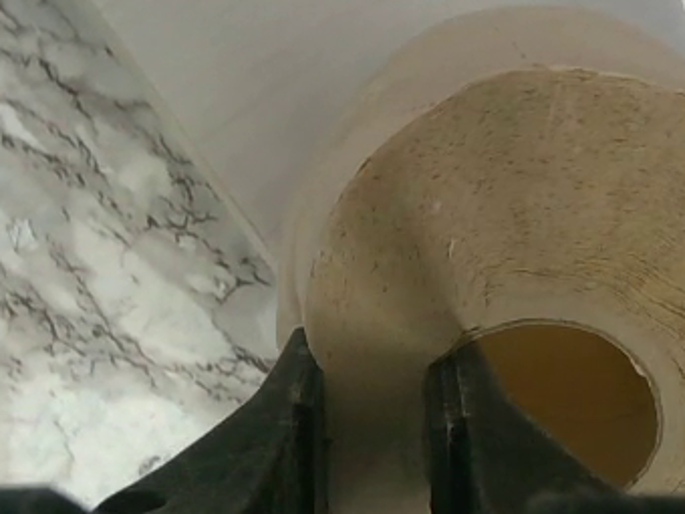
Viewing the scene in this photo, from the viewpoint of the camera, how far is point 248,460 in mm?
88

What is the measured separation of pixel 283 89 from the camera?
245 millimetres

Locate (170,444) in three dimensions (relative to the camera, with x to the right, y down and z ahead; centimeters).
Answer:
(-6.6, 7.2, 31.5)

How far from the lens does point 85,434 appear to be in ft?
0.99

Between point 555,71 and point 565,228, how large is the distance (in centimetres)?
2.6

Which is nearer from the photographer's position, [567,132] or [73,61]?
[567,132]

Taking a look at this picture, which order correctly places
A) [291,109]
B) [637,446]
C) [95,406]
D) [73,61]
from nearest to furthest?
[637,446], [291,109], [73,61], [95,406]

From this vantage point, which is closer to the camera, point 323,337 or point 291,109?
point 323,337

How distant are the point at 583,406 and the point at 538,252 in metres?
0.03

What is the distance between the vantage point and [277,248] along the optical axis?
0.25 metres

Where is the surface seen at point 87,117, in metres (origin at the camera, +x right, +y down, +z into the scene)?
(-0.088, -0.048, 0.285)

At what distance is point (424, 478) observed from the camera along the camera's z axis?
5.25 inches

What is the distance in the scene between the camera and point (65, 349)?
294 millimetres

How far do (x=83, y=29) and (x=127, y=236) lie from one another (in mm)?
73

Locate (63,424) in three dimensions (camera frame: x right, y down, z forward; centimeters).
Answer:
(-10.0, 6.0, 29.7)

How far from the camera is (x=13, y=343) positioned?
0.29 metres

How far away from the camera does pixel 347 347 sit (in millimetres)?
130

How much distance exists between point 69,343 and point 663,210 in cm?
22.8

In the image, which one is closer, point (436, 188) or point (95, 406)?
point (436, 188)

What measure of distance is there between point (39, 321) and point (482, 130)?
0.699ft

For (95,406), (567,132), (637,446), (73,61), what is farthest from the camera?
(95,406)

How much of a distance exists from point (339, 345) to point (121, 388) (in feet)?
0.65

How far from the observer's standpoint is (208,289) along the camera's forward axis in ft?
1.03
